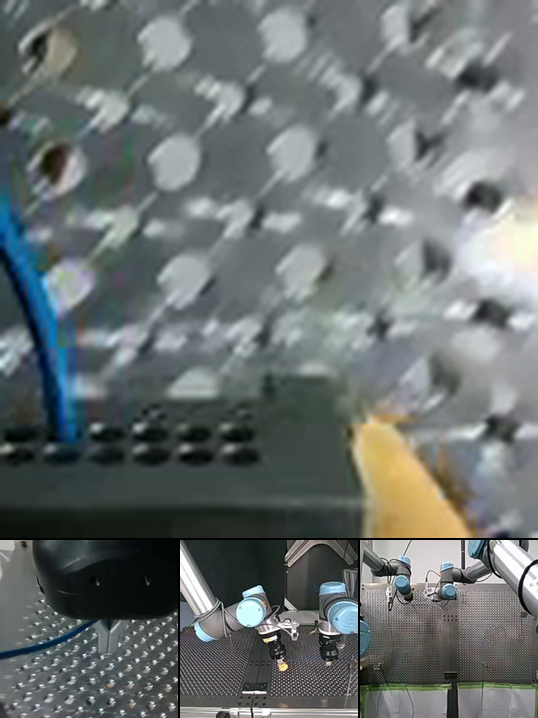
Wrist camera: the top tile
- How far is the spot at pixel (254, 263) located from the dark connector near (102, 525)?
A. 46.3 inches
B. 22.3 inches
C. 5.2 inches
D. 10.8 inches
- C. 5.2 inches
- Any idea how far the spot at pixel (254, 21) is from the spot at pixel (464, 212)?
A. 1.1 inches
B. 1.9 inches
C. 0.6 inches
D. 3.3 inches
- B. 1.9 inches
- In this picture, how far from the camera is the dark connector near (102, 525)?
A. 21.2 inches
B. 9.6 inches
C. 2.0 inches
D. 4.4 inches
- D. 4.4 inches
